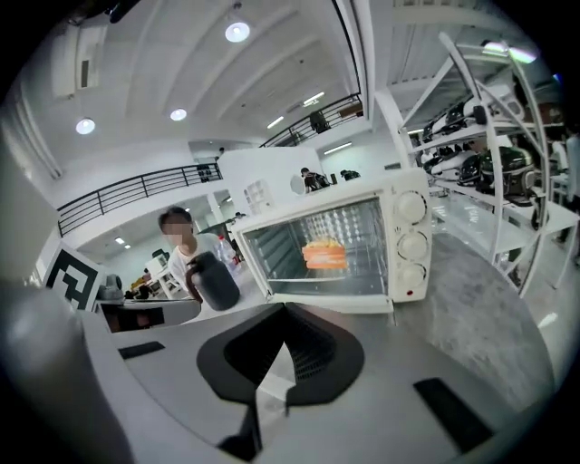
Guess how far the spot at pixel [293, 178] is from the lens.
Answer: Roughly 3.78m
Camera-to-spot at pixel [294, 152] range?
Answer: Roughly 3.55m
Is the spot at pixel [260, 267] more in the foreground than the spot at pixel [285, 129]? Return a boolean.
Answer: True
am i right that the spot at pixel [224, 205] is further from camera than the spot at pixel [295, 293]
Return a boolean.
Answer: True
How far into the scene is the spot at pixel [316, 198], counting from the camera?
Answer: Roughly 0.22m
